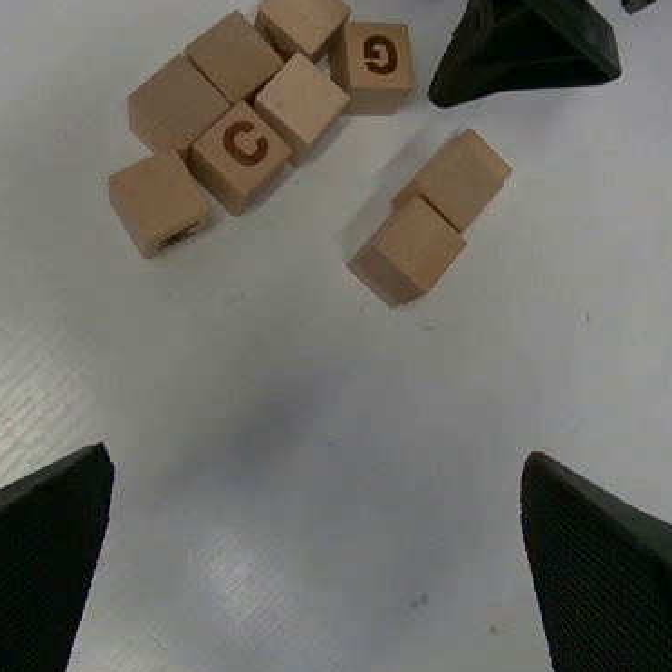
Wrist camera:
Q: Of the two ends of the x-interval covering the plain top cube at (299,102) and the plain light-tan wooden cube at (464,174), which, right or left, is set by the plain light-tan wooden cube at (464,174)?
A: right
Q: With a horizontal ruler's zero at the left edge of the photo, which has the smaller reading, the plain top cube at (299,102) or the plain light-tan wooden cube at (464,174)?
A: the plain top cube
